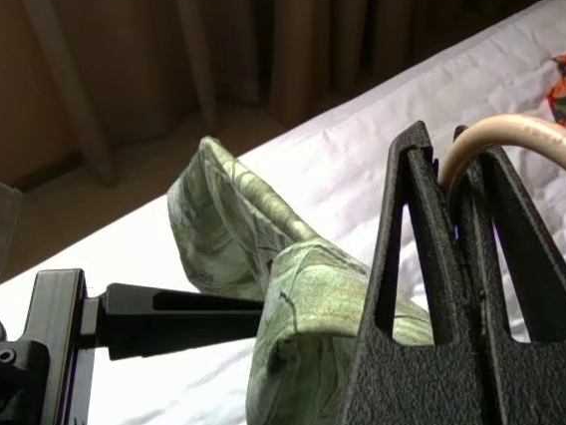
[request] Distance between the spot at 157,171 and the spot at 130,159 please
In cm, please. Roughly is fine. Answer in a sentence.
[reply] distance from the spot at 157,171 to the spot at 130,159 is roughly 9 cm
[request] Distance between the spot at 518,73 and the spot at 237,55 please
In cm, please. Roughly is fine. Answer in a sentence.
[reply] distance from the spot at 518,73 to the spot at 237,55 is roughly 82 cm
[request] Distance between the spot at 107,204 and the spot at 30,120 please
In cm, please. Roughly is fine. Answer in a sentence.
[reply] distance from the spot at 107,204 to the spot at 30,120 is roughly 28 cm
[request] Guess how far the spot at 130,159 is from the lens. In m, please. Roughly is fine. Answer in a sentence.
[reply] Looking through the camera, the spot at 130,159 is about 1.78 m away.
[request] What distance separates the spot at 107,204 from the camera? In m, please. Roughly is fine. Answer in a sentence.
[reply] The spot at 107,204 sits 1.70 m from the camera.
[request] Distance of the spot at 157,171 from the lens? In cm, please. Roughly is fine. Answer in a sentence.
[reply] Measured from the camera, the spot at 157,171 is 175 cm away.
